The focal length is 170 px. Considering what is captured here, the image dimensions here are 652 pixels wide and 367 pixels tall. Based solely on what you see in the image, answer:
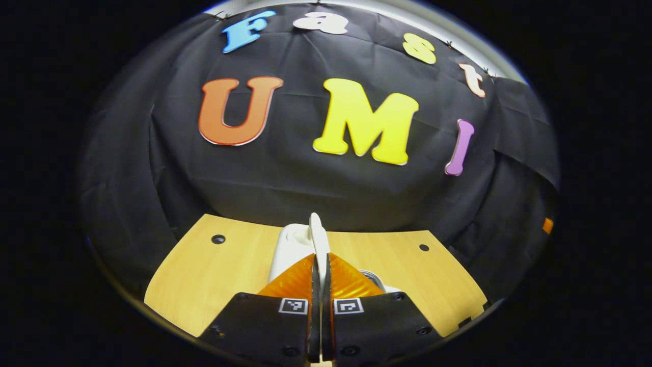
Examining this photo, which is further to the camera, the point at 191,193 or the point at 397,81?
the point at 191,193

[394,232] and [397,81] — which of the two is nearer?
[397,81]

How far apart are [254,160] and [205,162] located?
0.690ft

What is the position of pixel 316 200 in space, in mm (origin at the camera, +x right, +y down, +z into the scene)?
(-32, 59, 564)

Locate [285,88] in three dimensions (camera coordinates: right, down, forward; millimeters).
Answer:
(-126, -348, 418)

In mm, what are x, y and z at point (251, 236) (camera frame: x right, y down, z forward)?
(-267, 211, 514)

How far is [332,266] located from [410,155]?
0.548 m

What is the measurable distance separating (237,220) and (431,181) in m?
0.823

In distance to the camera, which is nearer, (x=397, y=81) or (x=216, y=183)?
(x=397, y=81)

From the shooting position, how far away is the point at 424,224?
2.168 feet

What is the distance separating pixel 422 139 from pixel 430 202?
320 millimetres

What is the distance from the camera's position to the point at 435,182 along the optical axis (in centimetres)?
57.3

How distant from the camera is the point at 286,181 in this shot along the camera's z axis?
1.738 ft

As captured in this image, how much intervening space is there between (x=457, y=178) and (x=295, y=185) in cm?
72.2

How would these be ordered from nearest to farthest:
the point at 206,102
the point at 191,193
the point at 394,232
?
the point at 206,102
the point at 191,193
the point at 394,232

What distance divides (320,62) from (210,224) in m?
0.787

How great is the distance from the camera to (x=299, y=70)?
39.4 cm

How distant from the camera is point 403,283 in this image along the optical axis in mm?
393

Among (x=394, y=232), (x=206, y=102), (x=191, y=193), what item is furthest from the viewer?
(x=394, y=232)

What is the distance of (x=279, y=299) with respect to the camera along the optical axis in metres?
0.062

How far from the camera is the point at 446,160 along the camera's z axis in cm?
53.9

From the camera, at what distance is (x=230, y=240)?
46.8 centimetres

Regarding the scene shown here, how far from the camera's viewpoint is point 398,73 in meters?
0.407
